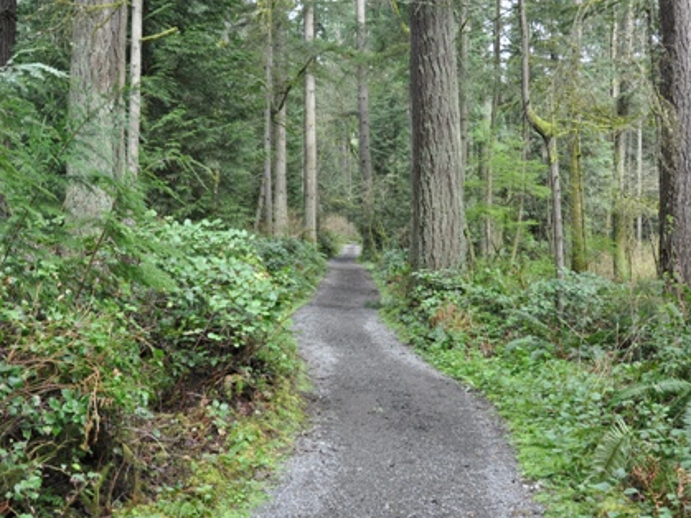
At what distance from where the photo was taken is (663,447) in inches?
138

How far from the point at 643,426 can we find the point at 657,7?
7.40 m

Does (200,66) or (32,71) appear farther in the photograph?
(200,66)

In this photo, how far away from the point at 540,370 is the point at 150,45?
10987 mm

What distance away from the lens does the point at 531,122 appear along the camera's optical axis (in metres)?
8.79

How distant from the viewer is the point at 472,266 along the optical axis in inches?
437

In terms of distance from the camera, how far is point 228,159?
564 inches

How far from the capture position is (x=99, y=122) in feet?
13.3

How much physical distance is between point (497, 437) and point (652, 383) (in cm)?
137

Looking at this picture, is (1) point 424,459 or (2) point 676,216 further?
(2) point 676,216

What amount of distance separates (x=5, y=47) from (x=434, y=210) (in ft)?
34.4

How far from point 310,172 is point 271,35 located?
5.22 m

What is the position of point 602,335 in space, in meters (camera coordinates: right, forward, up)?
(3.21, 7.03, -0.95)

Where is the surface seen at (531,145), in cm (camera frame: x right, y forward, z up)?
(702, 2107, 425)

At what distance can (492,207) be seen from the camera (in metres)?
15.4

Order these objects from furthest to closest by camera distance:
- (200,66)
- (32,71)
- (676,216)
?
(200,66) > (676,216) > (32,71)

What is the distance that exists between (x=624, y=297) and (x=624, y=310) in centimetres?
25

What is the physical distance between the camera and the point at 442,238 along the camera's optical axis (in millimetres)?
10063

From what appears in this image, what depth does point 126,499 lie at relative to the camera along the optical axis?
11.3 ft

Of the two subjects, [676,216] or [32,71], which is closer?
[32,71]

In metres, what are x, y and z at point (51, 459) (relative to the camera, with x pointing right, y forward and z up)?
(-1.62, 3.32, -1.10)

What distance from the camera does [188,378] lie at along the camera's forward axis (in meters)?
4.95

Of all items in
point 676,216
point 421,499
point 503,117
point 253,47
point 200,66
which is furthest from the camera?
point 503,117
